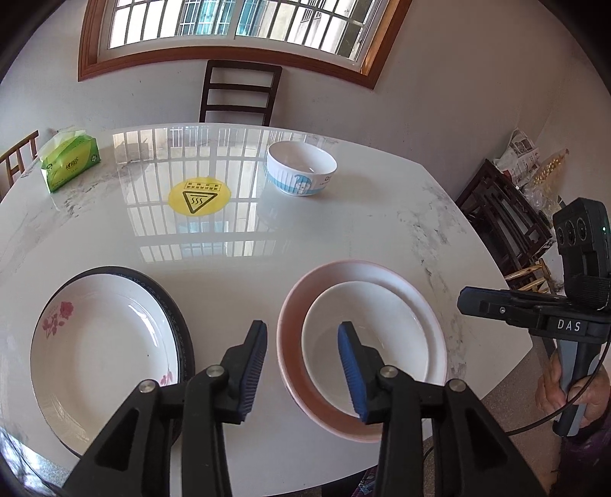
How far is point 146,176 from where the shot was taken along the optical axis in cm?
32.2

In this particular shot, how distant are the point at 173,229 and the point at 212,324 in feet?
0.465

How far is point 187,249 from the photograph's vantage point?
0.857 ft

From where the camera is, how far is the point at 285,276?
0.907 ft

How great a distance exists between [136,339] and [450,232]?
61.0 cm

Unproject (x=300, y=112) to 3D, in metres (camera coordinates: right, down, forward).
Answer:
(-0.002, -0.783, 1.026)

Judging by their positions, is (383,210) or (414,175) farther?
(414,175)

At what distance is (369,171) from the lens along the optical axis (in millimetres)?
531

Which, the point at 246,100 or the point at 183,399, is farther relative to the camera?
the point at 246,100

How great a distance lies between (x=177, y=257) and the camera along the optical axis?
25.1 centimetres

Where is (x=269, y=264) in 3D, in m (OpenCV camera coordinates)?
(-0.038, 0.000, 0.281)

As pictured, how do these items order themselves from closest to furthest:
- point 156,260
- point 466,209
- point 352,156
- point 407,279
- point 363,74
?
point 156,260
point 407,279
point 352,156
point 363,74
point 466,209

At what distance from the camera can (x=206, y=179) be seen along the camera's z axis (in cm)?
35.2

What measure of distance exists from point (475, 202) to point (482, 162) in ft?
1.303

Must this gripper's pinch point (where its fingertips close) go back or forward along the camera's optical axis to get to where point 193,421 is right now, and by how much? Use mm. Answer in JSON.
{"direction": "back", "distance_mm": 78}

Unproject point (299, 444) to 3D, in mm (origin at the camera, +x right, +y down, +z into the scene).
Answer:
(-1, 162, 167)

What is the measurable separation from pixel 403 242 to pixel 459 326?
0.177 meters

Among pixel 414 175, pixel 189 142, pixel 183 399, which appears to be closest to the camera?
pixel 183 399

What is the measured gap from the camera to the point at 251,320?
0.760ft

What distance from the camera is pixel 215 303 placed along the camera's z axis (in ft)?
0.760

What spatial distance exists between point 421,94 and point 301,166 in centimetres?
127.0

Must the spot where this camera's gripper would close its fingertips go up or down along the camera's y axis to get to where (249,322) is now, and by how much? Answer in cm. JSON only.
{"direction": "down", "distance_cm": 2.4}

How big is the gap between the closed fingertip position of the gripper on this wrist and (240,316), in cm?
11.9

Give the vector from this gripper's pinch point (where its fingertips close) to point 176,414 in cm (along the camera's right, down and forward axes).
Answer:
(-4.4, 1.9, -6.8)

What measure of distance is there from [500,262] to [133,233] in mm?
1986

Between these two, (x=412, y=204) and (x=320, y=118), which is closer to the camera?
(x=412, y=204)

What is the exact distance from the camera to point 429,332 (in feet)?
0.603
